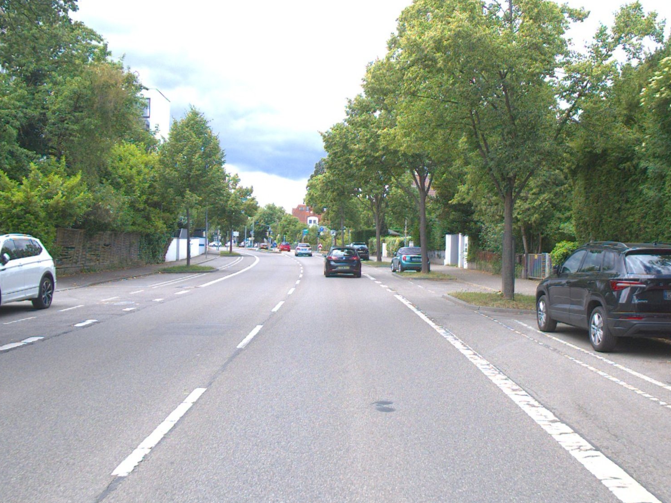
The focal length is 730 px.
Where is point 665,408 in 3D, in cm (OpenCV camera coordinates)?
(319, 145, 695)

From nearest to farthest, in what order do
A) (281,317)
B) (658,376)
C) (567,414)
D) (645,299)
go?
1. (567,414)
2. (658,376)
3. (645,299)
4. (281,317)

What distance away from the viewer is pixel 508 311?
56.6ft

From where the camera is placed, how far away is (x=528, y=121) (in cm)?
1672

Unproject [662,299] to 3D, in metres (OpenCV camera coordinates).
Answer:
(4.63, 0.65, 10.16)

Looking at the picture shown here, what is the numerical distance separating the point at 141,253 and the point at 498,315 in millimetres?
28882

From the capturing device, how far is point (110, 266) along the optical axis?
3464 centimetres

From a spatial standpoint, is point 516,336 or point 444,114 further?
point 444,114

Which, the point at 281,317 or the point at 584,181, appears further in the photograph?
the point at 584,181

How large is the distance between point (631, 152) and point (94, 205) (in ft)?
66.1

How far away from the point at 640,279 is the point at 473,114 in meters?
10.6

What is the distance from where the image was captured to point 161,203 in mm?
45619

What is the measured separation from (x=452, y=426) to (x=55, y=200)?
2201 cm

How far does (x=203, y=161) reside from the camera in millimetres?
39427

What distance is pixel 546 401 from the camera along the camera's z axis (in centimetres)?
729

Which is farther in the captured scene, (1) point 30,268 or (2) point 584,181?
(2) point 584,181

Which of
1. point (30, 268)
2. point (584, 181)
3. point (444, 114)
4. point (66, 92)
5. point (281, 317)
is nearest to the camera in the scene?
point (281, 317)

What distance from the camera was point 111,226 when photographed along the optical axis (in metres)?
32.7

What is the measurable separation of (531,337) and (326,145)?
82.5 feet

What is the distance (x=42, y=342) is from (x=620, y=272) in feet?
29.4

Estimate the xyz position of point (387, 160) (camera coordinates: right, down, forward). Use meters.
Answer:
(2.70, -4.50, 37.58)

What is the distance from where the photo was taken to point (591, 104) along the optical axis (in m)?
17.6

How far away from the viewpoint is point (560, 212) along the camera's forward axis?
30.9m
